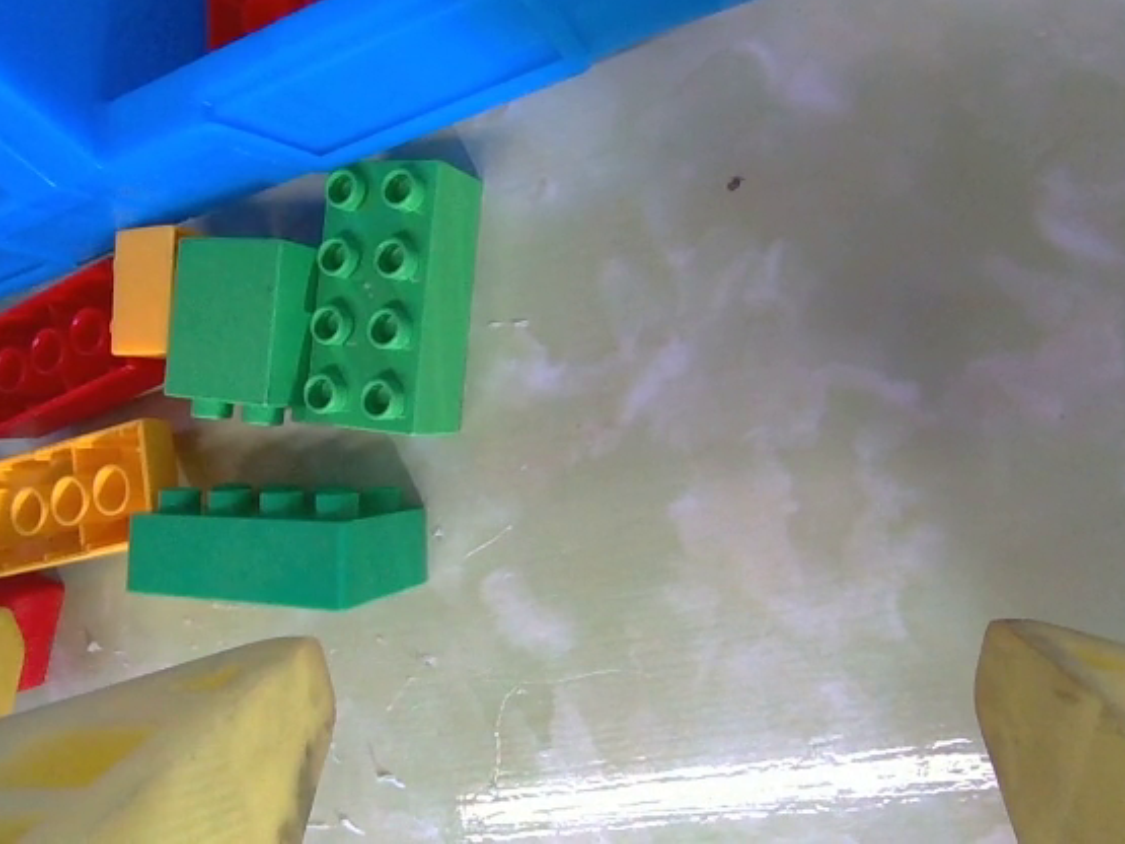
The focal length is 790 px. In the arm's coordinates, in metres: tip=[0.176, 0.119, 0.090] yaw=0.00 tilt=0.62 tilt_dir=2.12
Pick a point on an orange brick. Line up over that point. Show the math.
Orange brick: pixel (61, 500)
Where the gripper would land: (785, 556)
Offset right in the picture ≈ -0.192 m
Offset up in the picture ≈ 0.012 m
Picture right, in the arm's axes = (cos(yaw), sin(yaw)) = (cos(0.00), sin(0.00)) = (1.000, 0.000)
Picture up, in the arm's axes = (-sin(yaw), cos(yaw)) = (0.000, 1.000)
Move = offset right · picture right + offset up · picture up = -0.192 · (1.000, 0.000) + 0.012 · (0.000, 1.000) = (-0.192, 0.012) m
Target = tip + move = (0.176, 0.119) + (-0.192, 0.012) = (-0.016, 0.131) m
Distance to move = √((-0.192)² + 0.012²) = 0.192 m
Lined up before the move (within 0.02 m)? 0.192 ≥ 0.02, so no
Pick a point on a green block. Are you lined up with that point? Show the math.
Green block: pixel (396, 256)
Where the gripper would land: (785, 556)
Offset right in the picture ≈ -0.082 m
Offset up in the picture ≈ 0.069 m
Picture right, in the arm's axes = (cos(yaw), sin(yaw)) = (cos(0.00), sin(0.00)) = (1.000, 0.000)
Picture up, in the arm's axes = (-sin(yaw), cos(yaw)) = (0.000, 1.000)
Move = offset right · picture right + offset up · picture up = -0.082 · (1.000, 0.000) + 0.069 · (0.000, 1.000) = (-0.082, 0.069) m
Target = tip + move = (0.176, 0.119) + (-0.082, 0.069) = (0.094, 0.188) m
Distance to move = √((-0.082)² + 0.069²) = 0.107 m
Lined up (within 0.02 m)? 0.107 ≥ 0.02, so no
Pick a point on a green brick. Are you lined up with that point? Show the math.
Green brick: pixel (242, 291)
Where the gripper would land: (785, 556)
Offset right in the picture ≈ -0.116 m
Offset up in the picture ≈ 0.062 m
Picture right, in the arm's axes = (cos(yaw), sin(yaw)) = (cos(0.00), sin(0.00)) = (1.000, 0.000)
Picture up, in the arm's axes = (-sin(yaw), cos(yaw)) = (0.000, 1.000)
Move = offset right · picture right + offset up · picture up = -0.116 · (1.000, 0.000) + 0.062 · (0.000, 1.000) = (-0.116, 0.062) m
Target = tip + move = (0.176, 0.119) + (-0.116, 0.062) = (0.060, 0.181) m
Distance to move = √((-0.116)² + 0.062²) = 0.132 m
Lined up (within 0.02 m)? 0.132 ≥ 0.02, so no
